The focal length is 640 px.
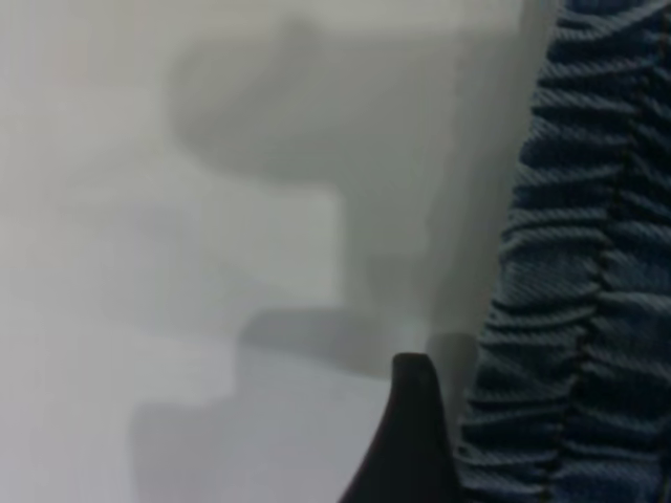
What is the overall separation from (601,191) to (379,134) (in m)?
0.044

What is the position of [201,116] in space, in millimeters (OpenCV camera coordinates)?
(-28, -28, 128)

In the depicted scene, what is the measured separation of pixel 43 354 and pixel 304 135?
0.071 metres

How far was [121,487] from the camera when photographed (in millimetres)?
140

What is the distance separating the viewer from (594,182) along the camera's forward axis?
11.4cm

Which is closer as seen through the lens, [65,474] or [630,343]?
[630,343]

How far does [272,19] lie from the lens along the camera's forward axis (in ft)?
0.413

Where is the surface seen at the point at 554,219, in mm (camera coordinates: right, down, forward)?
(38, -7, 116)

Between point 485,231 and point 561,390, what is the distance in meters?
0.035

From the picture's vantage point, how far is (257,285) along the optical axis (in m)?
0.134

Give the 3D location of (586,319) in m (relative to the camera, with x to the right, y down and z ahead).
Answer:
(0.044, 0.011, 0.118)

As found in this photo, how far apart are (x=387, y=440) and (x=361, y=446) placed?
0.049m

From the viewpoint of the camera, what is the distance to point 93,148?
0.128m

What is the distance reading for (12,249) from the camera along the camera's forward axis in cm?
13.1

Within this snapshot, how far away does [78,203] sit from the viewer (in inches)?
5.11

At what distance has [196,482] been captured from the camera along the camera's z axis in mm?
140

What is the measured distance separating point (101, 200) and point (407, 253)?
6.3cm

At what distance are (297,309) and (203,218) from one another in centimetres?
2.7

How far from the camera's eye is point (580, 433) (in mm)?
122
